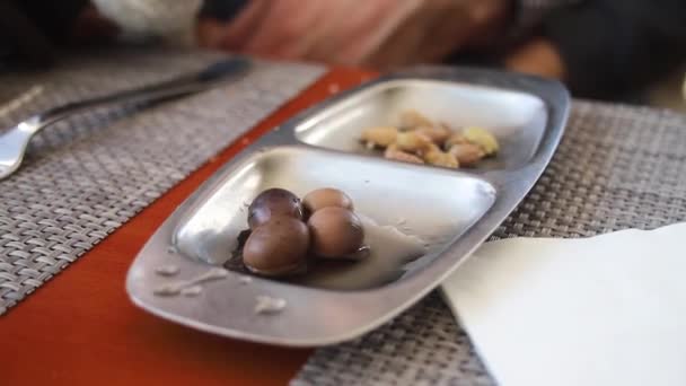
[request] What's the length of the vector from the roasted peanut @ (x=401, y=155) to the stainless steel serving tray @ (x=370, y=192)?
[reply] 24 millimetres
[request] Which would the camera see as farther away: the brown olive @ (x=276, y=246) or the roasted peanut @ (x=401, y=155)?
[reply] the roasted peanut
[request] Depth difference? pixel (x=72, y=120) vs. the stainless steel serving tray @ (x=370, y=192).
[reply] 75 millimetres
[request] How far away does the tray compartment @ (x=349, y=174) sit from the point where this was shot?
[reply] 365 millimetres
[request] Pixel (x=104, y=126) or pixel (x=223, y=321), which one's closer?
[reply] pixel (x=223, y=321)
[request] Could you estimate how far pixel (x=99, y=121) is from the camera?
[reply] 435 millimetres
